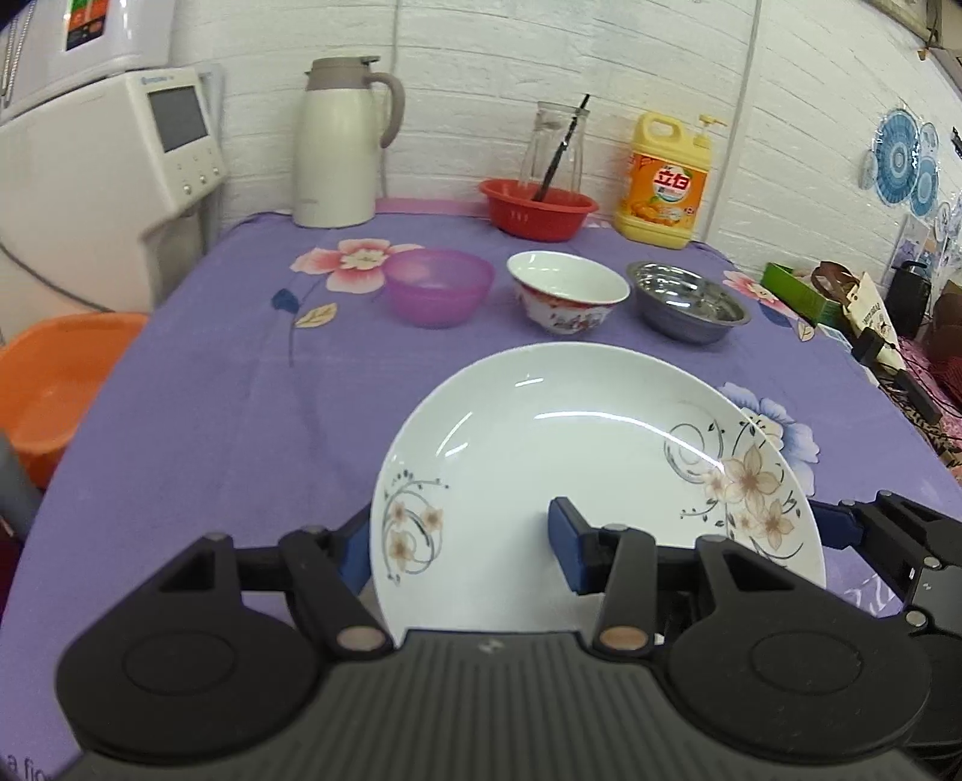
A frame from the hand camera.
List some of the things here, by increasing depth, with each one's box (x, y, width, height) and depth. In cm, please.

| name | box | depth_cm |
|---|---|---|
| purple plastic bowl | [382, 249, 113, 79] | 34.1 |
| white floral bowl | [507, 251, 123, 84] | 43.5 |
| stainless steel bowl | [627, 263, 123, 81] | 46.5 |
| white thermos jug | [293, 56, 112, 172] | 50.5 |
| glass jar | [519, 102, 71, 90] | 53.1 |
| yellow detergent bottle | [613, 112, 112, 137] | 62.6 |
| green box | [762, 263, 83, 66] | 87.6 |

